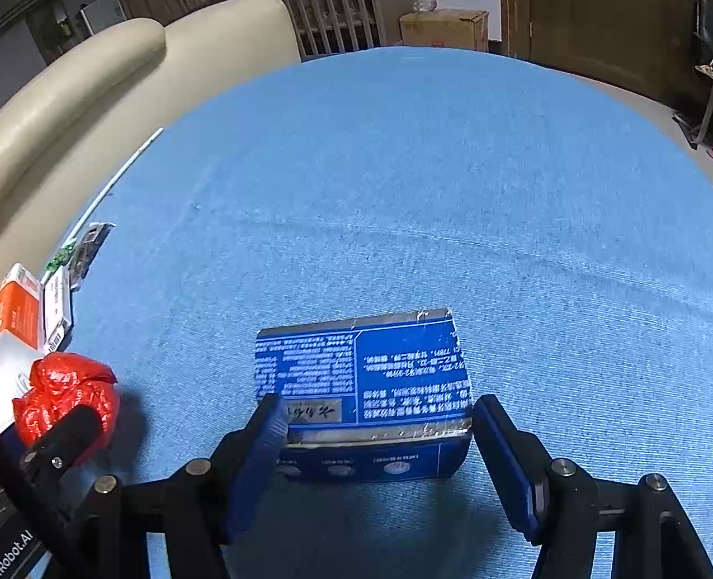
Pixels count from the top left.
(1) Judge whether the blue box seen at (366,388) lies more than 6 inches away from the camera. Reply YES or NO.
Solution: NO.
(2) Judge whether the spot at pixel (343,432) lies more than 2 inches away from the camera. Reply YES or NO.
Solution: YES.
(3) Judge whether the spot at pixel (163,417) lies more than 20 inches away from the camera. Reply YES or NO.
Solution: NO.
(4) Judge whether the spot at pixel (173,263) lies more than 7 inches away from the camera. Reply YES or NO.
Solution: YES.
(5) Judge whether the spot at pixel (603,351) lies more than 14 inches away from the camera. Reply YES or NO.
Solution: NO.
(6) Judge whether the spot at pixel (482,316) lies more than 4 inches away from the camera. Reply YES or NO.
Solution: YES.
